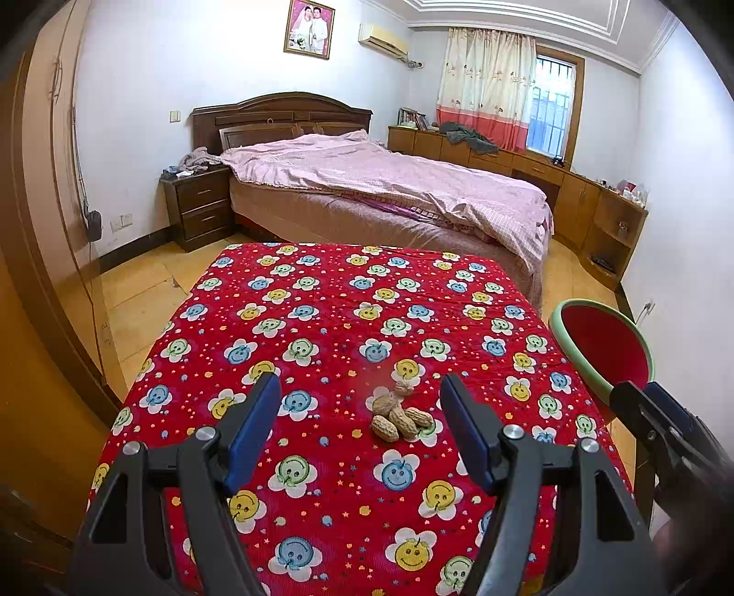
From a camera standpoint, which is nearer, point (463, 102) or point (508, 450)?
point (508, 450)

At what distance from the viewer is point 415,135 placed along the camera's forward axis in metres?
3.120

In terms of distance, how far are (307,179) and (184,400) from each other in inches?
52.48

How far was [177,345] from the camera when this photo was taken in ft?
0.969

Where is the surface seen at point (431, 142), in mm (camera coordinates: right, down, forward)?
(845, -1997, 3037)

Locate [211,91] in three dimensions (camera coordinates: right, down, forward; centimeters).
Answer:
(-113.0, -158.1, 142.1)

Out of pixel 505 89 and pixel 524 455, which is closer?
pixel 524 455

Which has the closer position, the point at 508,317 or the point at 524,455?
the point at 524,455

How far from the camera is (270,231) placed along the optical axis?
1.590m

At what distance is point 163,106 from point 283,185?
1.201 m

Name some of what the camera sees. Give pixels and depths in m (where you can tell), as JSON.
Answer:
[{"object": "pink cover", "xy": [390, 183], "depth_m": 1.165}, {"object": "red smiley-face tablecloth", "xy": [321, 321], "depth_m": 0.360}, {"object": "dark nightstand", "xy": [197, 206], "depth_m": 1.538}, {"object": "wardrobe", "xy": [36, 183]}]

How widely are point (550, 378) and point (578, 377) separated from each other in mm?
52

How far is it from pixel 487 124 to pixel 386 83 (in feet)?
4.507

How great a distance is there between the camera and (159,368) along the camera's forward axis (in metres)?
0.263

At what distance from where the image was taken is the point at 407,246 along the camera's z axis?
1076 mm

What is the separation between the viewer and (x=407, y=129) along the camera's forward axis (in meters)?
3.161

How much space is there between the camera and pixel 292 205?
1.362 m

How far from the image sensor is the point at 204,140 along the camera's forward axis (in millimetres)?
1589
